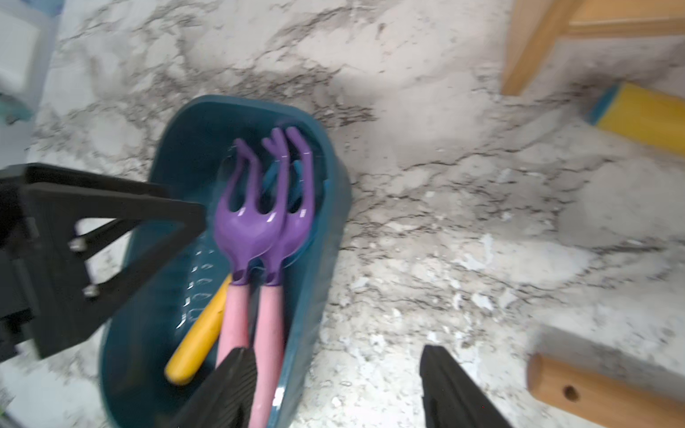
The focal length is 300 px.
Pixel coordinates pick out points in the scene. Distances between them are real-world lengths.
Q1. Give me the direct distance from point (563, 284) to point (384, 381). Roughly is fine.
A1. 13 cm

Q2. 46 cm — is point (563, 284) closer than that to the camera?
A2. Yes

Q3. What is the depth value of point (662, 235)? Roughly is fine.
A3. 18 cm

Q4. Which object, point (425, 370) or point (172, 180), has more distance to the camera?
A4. Point (172, 180)

